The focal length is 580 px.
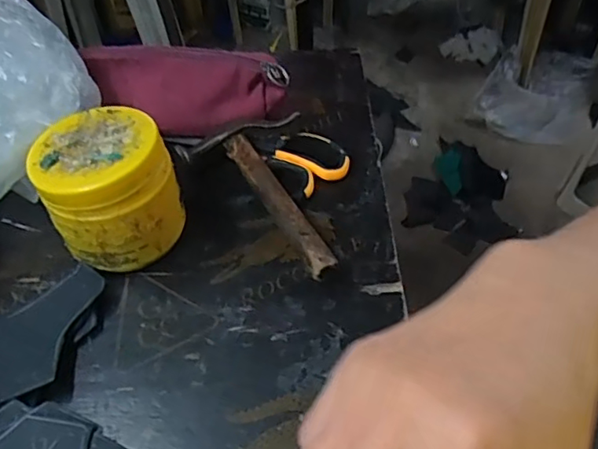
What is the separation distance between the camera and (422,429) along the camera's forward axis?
17.0 cm

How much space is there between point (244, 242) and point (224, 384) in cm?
12.5

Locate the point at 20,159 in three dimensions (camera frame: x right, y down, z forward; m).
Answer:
(-0.199, -0.047, 0.416)

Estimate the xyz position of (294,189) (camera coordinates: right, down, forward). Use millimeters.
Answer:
(-4, -29, 492)

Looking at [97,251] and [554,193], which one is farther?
[554,193]

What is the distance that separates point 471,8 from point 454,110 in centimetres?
34.9

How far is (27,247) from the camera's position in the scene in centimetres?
48.3

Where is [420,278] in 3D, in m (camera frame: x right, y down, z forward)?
(0.280, 0.126, 1.341)

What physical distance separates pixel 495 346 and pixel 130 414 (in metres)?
0.267

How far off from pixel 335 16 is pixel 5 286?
1759mm

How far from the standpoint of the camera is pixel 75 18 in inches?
71.65

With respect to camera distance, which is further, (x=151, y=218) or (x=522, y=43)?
(x=522, y=43)

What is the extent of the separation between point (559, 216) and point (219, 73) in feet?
3.856

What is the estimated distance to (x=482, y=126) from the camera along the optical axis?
63.65 inches

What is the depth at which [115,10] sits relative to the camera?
2.064 metres

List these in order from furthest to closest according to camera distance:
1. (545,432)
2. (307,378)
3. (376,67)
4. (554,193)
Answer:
(376,67), (554,193), (307,378), (545,432)

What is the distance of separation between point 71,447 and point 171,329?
0.340 ft

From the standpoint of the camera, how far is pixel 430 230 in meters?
1.442

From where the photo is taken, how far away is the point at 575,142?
5.066 feet

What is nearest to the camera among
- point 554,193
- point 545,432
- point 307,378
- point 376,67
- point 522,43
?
point 545,432

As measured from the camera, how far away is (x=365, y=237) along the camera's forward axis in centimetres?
46.7

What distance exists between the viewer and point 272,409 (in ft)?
1.224

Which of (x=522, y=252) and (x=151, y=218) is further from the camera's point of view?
(x=151, y=218)
